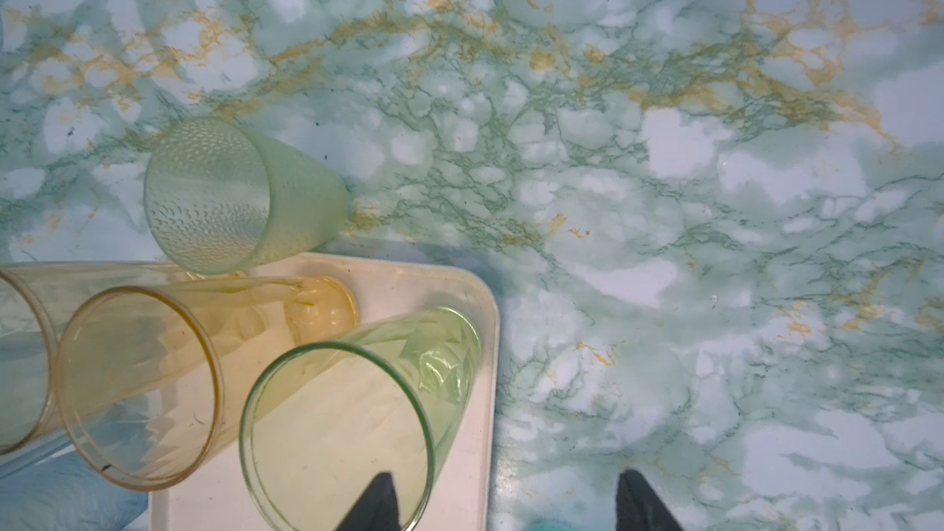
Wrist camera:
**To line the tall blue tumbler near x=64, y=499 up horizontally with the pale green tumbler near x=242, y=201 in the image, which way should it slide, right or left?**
right

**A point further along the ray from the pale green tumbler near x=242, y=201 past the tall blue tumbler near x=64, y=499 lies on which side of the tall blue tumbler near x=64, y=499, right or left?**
left

